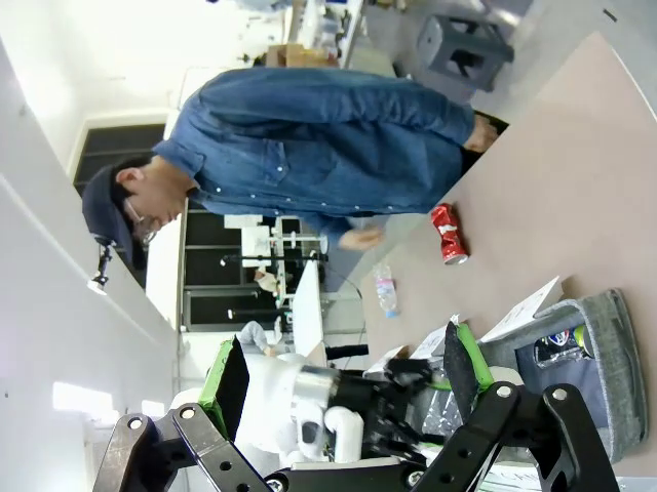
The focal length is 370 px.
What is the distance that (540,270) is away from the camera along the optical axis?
0.546 metres

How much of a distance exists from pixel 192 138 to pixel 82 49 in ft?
14.504

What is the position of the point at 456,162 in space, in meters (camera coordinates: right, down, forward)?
(0.291, -0.215, 0.833)

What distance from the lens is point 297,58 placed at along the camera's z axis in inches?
74.78

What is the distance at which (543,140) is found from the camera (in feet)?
1.746

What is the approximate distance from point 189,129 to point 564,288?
2.454 ft

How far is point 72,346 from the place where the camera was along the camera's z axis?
86.41 inches

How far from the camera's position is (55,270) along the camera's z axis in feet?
6.947

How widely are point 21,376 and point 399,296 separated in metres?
2.109

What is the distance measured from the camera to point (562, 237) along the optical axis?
1.635 ft

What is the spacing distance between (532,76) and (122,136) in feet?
16.812

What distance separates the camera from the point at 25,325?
1.654 m

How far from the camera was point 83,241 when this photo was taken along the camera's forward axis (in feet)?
8.512

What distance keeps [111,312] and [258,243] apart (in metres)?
2.480

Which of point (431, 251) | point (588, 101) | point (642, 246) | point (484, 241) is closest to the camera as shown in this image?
point (642, 246)

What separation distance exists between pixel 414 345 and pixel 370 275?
1.325 ft

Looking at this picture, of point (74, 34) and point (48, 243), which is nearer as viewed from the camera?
point (48, 243)

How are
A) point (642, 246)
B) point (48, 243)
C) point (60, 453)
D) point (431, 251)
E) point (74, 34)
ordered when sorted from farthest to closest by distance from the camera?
point (74, 34) > point (48, 243) > point (60, 453) > point (431, 251) > point (642, 246)

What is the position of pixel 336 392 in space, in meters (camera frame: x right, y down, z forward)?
(0.004, 0.188, 0.480)

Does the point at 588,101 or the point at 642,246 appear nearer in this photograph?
the point at 642,246

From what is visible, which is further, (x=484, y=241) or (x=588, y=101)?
(x=484, y=241)

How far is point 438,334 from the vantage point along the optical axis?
769 millimetres

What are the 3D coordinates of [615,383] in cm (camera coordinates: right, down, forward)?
(32.8, 15.2, 32.6)
